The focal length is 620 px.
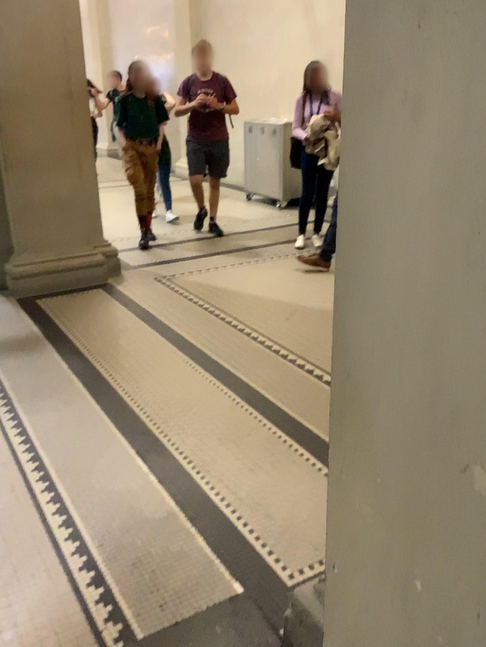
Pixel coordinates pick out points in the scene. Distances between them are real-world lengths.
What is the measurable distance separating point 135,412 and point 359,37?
7.58 ft

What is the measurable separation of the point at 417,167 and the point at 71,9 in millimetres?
4128

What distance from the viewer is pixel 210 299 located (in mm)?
4415

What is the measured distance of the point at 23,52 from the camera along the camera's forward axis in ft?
13.7

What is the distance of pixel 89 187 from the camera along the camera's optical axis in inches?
186

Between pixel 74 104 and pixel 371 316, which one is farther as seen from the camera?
pixel 74 104

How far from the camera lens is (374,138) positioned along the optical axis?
900 millimetres

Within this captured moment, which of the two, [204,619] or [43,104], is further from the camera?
[43,104]

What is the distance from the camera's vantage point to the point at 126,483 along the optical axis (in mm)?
2398

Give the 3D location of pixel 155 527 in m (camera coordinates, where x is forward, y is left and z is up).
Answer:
(2.16, 0.31, -0.71)

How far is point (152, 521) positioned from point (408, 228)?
1.65 metres

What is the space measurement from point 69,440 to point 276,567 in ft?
3.82

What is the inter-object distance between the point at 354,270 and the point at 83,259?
4087 mm

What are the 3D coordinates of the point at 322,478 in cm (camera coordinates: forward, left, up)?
(243, -31, -61)

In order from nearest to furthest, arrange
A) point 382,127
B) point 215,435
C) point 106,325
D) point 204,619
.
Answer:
point 382,127
point 204,619
point 215,435
point 106,325

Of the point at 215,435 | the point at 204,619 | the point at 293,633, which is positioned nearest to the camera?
the point at 293,633

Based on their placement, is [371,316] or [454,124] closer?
[454,124]

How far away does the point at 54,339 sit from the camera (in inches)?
150

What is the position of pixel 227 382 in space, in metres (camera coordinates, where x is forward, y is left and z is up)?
(3.19, 0.08, -0.31)

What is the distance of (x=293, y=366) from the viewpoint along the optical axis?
337cm

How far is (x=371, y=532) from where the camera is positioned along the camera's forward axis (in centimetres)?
110

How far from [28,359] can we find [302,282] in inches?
84.2

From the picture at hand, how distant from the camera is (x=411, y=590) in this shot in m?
1.04
